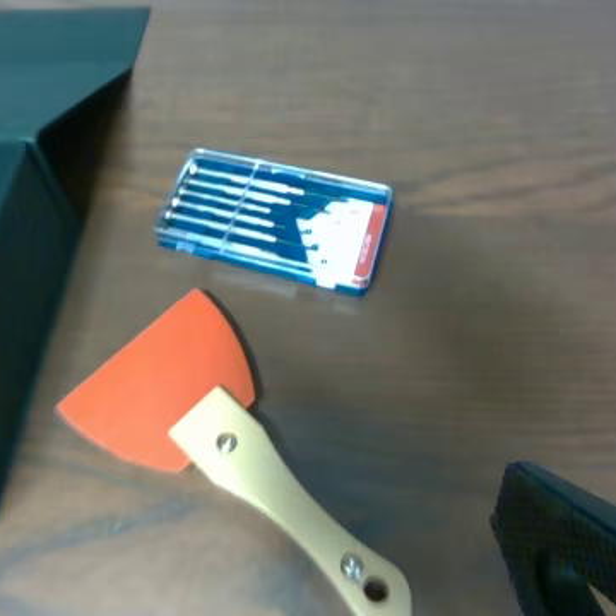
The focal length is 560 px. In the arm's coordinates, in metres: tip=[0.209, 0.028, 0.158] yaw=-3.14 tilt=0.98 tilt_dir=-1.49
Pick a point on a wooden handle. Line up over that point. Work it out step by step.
Wooden handle: pixel (218, 433)
Spot straight below the gripper: (267, 593)
Offset right in the image: about -0.021 m
Offset up in the image: about 0.067 m
Image right, in the arm's axes = (cos(yaw), sin(yaw)) = (cos(-3.14), sin(-3.14)) = (-1.000, -0.002)
Image up, in the arm's axes = (-sin(yaw), cos(yaw)) = (0.002, -1.000)
Move = offset right * image right + offset up * image up = -0.021 * (-1.000, -0.002) + 0.067 * (0.002, -1.000) = (0.021, -0.067) m
Goal = tip + move = (0.209, 0.028) + (0.021, -0.067) = (0.230, -0.039) m
Distance to move = sqrt(0.021^2 + (-0.067)^2) = 0.070 m
Lined up before moving (within 0.02 m)? 0.070 >= 0.02, so no
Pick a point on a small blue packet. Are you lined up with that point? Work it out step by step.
Small blue packet: pixel (271, 216)
Spot straight below the gripper: (267, 593)
Offset right in the image: about 0.008 m
Offset up in the image: about 0.201 m
Image right, in the arm's axes = (cos(yaw), sin(yaw)) = (cos(-3.14), sin(-3.14)) = (-1.000, -0.002)
Image up, in the arm's axes = (-sin(yaw), cos(yaw)) = (0.002, -1.000)
Move = offset right * image right + offset up * image up = 0.008 * (-1.000, -0.002) + 0.201 * (0.002, -1.000) = (-0.008, -0.201) m
Goal = tip + move = (0.209, 0.028) + (-0.008, -0.201) = (0.201, -0.173) m
Distance to move = sqrt((-0.008)^2 + (-0.201)^2) = 0.201 m
Lined up (within 0.02 m)? 0.201 >= 0.02, so no
